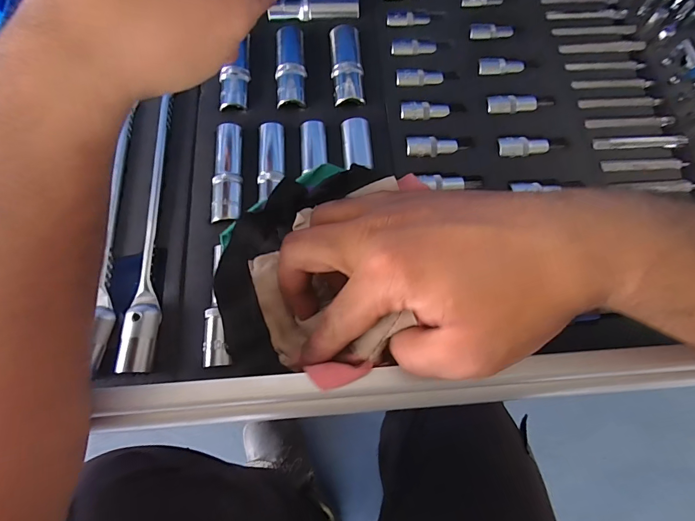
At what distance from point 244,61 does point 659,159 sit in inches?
12.93

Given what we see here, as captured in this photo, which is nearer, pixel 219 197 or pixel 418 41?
pixel 219 197

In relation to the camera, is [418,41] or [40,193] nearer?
[40,193]

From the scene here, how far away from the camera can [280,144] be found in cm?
27.6

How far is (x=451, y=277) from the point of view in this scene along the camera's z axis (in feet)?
0.479

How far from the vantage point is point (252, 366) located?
0.217 m

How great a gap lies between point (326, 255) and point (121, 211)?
0.560 ft

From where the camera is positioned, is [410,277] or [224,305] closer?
[410,277]

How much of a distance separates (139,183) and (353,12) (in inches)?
8.95

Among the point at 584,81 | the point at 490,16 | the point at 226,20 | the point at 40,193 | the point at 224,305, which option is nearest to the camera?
the point at 40,193

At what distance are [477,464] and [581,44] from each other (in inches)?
18.41

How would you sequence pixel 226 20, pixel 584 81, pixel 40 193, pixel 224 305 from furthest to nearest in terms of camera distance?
pixel 584 81
pixel 224 305
pixel 226 20
pixel 40 193

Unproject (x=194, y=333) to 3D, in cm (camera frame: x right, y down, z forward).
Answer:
(-9.4, 4.5, 22.7)

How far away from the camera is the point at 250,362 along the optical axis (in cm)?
21.7

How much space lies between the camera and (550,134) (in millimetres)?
279

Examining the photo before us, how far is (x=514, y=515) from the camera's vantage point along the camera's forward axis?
438mm

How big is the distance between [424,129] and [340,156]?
68 mm

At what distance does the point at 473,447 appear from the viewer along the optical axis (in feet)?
1.575

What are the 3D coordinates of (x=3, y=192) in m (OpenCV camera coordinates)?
(-0.119, -0.024, 0.128)

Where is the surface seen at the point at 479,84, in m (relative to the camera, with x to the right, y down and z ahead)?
(0.105, -0.141, 0.297)

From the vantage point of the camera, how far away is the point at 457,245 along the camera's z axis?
0.495 ft

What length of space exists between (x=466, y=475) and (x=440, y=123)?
0.420 meters

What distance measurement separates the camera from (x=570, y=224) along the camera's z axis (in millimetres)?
145
